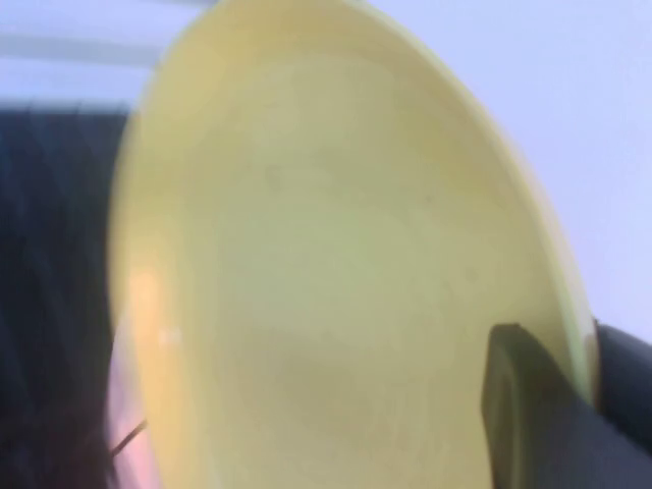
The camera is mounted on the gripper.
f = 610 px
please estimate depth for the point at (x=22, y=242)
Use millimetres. About 373 millimeters
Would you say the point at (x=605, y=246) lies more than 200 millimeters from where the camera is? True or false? True
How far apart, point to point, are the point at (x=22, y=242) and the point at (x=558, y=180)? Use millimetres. About 343 millimeters
